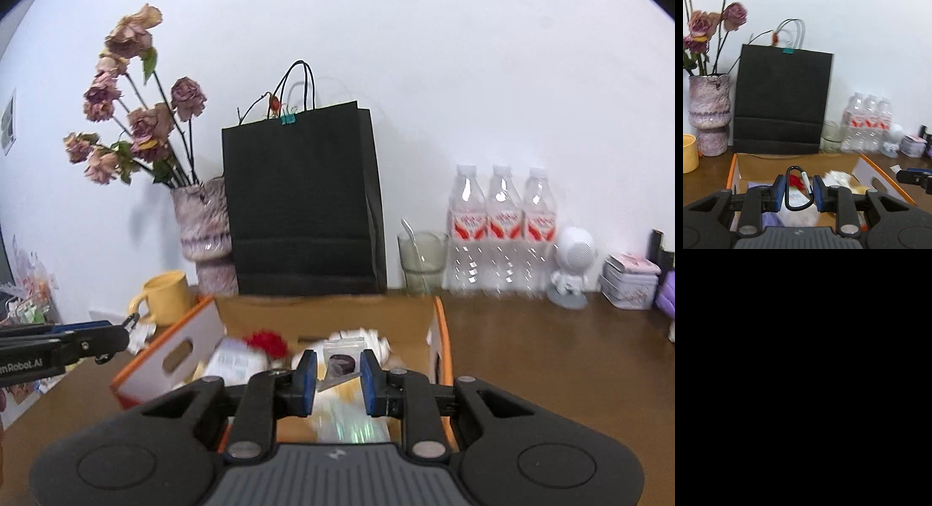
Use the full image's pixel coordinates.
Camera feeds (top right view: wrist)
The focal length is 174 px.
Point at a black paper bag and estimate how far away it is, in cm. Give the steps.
Pixel: (783, 99)
Opposite edges: (735, 97), (826, 106)
Size in the image = √((826 − 735)² + (106 − 97)²) = 91 px
True size ≈ 25.1 cm
Depth = focal length × true size / size in the image = 174 × 25.1 / 91 = 48.0 cm
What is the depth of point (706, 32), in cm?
28.8
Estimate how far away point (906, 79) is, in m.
0.61
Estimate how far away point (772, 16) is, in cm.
46.0
